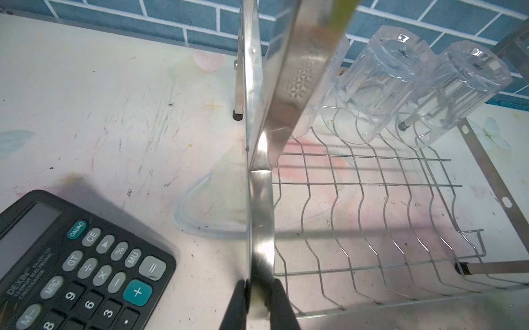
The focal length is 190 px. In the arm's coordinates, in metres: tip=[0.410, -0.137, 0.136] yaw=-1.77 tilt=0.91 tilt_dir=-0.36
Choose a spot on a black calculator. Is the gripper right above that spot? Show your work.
Black calculator: at (72, 271)
Where the gripper would land: (256, 288)
Error right in the image ≈ -0.146 m
Error up in the image ≈ 0.007 m
Image right, in the arm's axes = (cos(yaw), sin(yaw)) = (cos(-1.77), sin(-1.77)) = (-0.198, -0.980)
Image up, in the arm's axes = (-sin(yaw), cos(yaw)) = (0.980, -0.198)
Move = error right × image right + error up × image up = -0.146 × (-0.198, -0.980) + 0.007 × (0.980, -0.198) = (0.036, 0.142) m
Goal = tip + move = (0.410, -0.137) + (0.036, 0.142) = (0.446, 0.005) m
Length of the move = √(0.036² + 0.142²) = 0.146 m
Lined up (within 0.02 m)? 0.146 ≥ 0.02, so no
